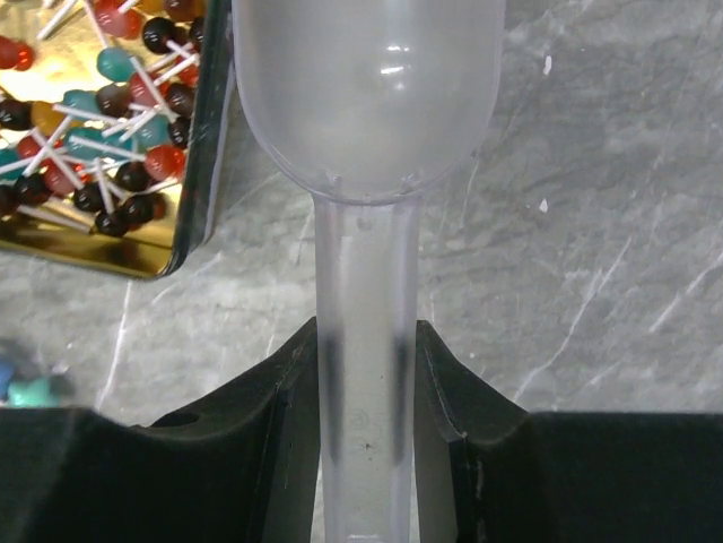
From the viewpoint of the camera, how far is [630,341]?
26.7 cm

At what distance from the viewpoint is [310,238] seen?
0.811 ft

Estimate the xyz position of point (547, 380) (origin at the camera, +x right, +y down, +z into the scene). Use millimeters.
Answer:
(106, 62, 273)

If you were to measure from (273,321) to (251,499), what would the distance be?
19.9cm

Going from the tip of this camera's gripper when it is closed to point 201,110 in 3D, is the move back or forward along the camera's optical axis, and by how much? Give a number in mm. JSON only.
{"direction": "forward", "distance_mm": 34}

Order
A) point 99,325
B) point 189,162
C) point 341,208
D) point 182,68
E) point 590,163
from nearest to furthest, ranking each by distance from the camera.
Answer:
point 341,208 < point 189,162 < point 182,68 < point 590,163 < point 99,325

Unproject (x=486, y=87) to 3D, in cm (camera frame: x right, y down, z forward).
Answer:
(3.1, -4.6, 12.0)

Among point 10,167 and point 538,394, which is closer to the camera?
point 10,167

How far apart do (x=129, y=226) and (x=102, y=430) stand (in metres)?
0.21

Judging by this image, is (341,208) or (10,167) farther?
(10,167)

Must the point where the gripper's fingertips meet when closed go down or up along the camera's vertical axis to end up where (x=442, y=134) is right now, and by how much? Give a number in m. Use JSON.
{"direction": "up", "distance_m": 0.051}

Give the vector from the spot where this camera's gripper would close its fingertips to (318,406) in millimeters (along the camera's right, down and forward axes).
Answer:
(-13, 14, -33)

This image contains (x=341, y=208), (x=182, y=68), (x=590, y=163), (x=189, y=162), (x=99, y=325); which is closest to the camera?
(x=341, y=208)

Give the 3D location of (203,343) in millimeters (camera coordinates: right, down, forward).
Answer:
(-83, 38, 263)

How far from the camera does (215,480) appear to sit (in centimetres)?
5.1

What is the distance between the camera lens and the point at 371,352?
124 mm

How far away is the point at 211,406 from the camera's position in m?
0.08

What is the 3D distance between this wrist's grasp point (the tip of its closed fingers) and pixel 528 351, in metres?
0.15

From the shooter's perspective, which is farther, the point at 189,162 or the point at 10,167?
the point at 10,167

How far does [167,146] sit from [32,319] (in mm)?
121

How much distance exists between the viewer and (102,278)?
252 mm

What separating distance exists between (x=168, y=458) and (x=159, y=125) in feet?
0.66

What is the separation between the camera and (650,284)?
0.26 m

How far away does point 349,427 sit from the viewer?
0.410ft

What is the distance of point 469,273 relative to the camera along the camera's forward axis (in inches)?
9.99

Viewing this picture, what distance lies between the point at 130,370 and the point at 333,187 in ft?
0.66

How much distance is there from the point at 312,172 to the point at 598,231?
0.19 meters
